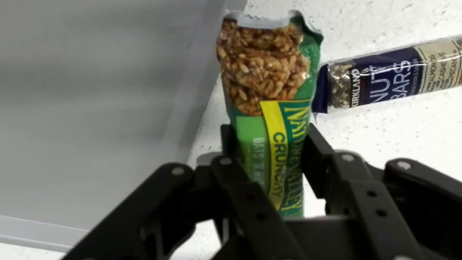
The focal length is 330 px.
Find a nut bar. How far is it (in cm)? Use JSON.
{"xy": [440, 65], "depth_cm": 20.6}
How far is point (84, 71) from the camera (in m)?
0.223
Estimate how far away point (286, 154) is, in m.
0.145
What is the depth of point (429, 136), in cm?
26.4
